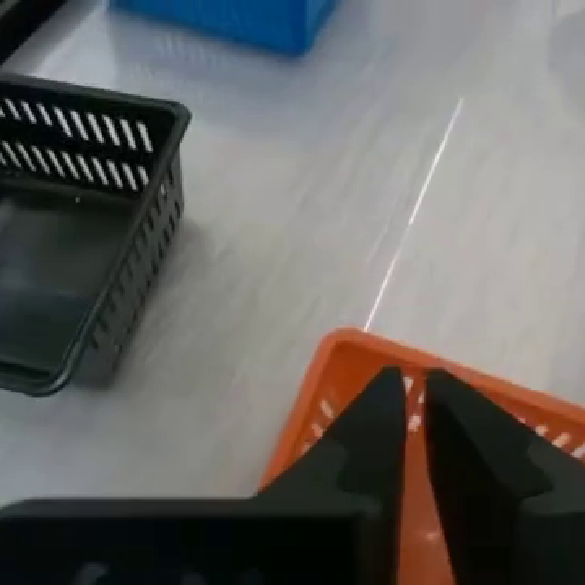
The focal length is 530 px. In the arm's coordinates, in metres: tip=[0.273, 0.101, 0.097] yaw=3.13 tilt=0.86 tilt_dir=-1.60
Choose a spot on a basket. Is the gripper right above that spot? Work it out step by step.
Basket: at (13, 179)
Going straight down, the gripper lands at: (387, 491)
Offset right in the image ≈ -0.203 m
Offset up in the image ≈ 0.161 m
Image right, in the arm's axes = (cos(yaw), sin(yaw)) = (cos(3.13), sin(3.13)) = (-1.000, 0.012)
Image up, in the arm's axes = (-sin(yaw), cos(yaw)) = (-0.012, -1.000)
Move = offset right × image right + offset up × image up = -0.203 × (-1.000, 0.012) + 0.161 × (-0.012, -1.000) = (0.201, -0.163) m
Goal = tip + move = (0.273, 0.101) + (0.201, -0.163) = (0.474, -0.062) m
Length of the move = √(0.201² + (-0.163)²) = 0.259 m
Lined up (within 0.02 m)? 0.259 ≥ 0.02, so no
